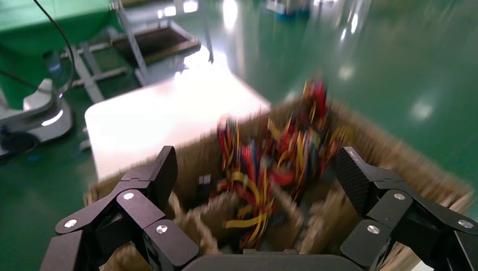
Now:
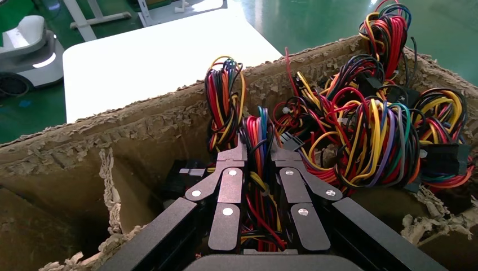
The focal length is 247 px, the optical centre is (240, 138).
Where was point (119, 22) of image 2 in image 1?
[117, 78]
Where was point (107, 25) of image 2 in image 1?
[107, 81]
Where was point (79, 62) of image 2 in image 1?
[101, 123]
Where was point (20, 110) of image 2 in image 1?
[28, 165]
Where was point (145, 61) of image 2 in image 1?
[154, 115]
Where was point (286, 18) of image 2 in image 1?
[265, 64]
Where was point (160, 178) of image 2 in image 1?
[189, 194]
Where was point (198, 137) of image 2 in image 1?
[212, 166]
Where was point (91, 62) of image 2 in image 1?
[109, 119]
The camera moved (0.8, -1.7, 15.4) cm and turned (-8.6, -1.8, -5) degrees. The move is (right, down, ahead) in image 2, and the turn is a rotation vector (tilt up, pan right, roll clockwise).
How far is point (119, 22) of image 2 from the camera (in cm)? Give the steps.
Same point in image 1: (117, 78)
Lens distortion: small
Corrected for the turn = (117, 78) rotated by (8.6, 1.8, 5) degrees = (128, 27)
Parallax in x = 128 - 119 = 9 px, too small to triangulate
Depth by eye ~ 210.3 cm
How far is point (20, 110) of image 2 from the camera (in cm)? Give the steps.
Same point in image 1: (28, 165)
Lens distortion: small
Corrected for the turn = (28, 165) rotated by (8.6, 1.8, 5) degrees = (41, 110)
Parallax in x = 41 - 20 = 21 px
Pixels from centre = 41 - 240 = -199 px
Depth = (focal length * move right - pixels from centre * move ahead) / parallax = (247 * 0.8 - (-199) * 15.4) / 21 = (197.6 - (-3064.6)) / 21 = 3262.2 / 21 = 155.3 cm
